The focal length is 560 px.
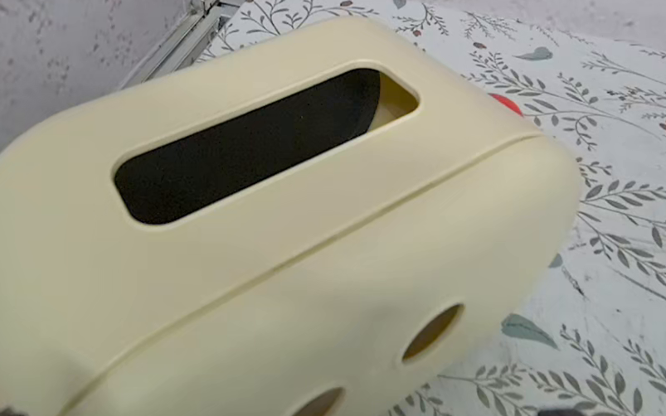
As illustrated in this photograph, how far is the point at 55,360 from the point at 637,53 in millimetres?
395

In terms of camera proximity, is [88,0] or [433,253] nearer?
[433,253]

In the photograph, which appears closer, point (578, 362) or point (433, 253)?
point (433, 253)

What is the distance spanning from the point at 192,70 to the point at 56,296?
8.1cm

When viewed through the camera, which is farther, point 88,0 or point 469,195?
point 88,0

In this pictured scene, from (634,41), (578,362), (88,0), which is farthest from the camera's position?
(634,41)

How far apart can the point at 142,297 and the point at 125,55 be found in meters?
0.313

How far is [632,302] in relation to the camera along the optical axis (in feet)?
0.842

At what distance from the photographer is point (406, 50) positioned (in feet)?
0.648

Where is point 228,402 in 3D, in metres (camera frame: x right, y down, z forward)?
(-0.024, 0.039, 0.129)

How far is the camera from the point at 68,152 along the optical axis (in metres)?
0.155

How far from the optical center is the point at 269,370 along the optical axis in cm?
13.2

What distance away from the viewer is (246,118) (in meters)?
0.171

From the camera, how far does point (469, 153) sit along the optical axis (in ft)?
0.535

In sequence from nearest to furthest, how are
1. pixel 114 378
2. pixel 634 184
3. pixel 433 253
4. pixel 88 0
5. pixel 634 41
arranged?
pixel 114 378
pixel 433 253
pixel 634 184
pixel 88 0
pixel 634 41

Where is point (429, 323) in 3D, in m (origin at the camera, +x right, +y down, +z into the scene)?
(0.029, 0.033, 0.185)

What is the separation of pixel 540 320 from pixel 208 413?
6.52 inches

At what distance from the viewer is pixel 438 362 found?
206 mm

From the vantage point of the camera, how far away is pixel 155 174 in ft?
0.506

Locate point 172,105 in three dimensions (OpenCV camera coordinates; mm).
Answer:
(-51, -30, 168)

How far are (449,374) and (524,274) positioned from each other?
0.168ft

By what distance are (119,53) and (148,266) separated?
300mm

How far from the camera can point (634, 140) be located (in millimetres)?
327
